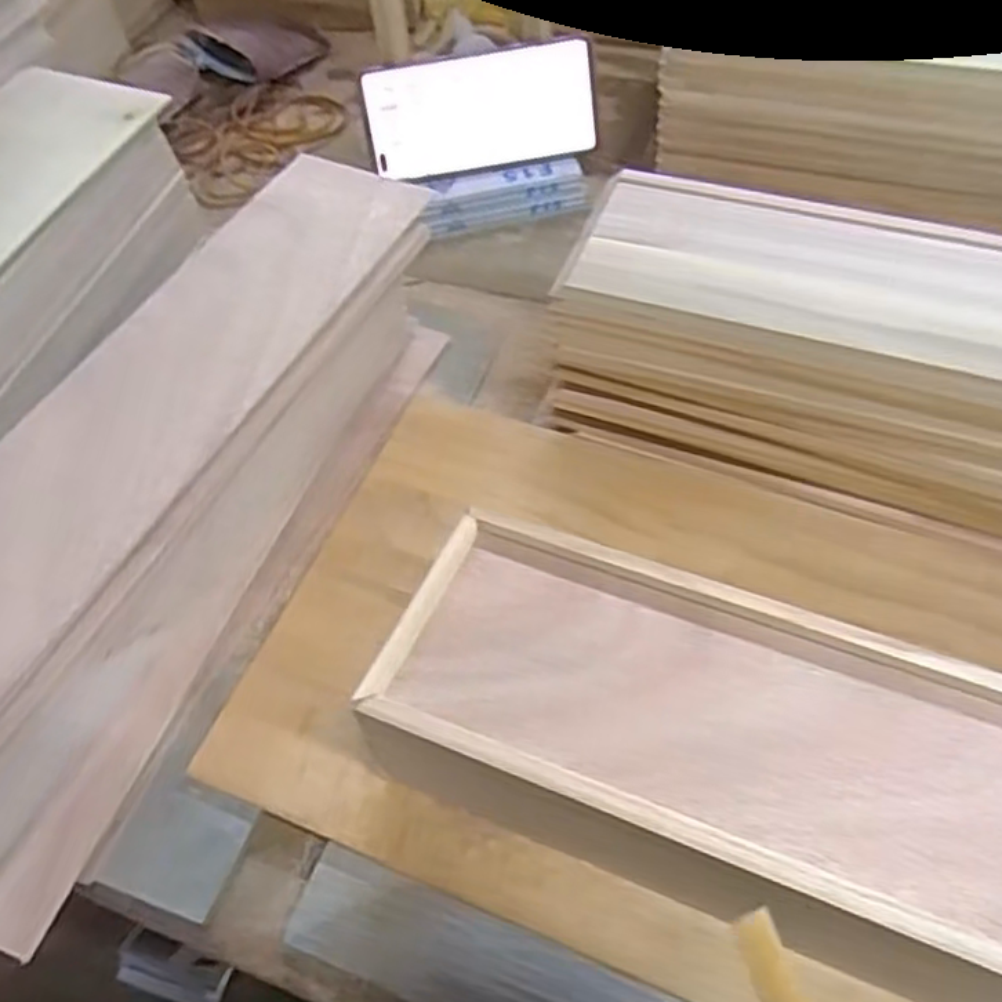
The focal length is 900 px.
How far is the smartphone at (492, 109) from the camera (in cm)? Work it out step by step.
Edges: (365, 130), (594, 89)
Real size parallel to the image plane ~ 16.2 cm
Size in the image = sqrt((594 - 365)**2 + (130 - 89)**2) = 233 px
Depth = focal length * real size / size in the image = 900 * 16.2 / 233 = 62.6 cm
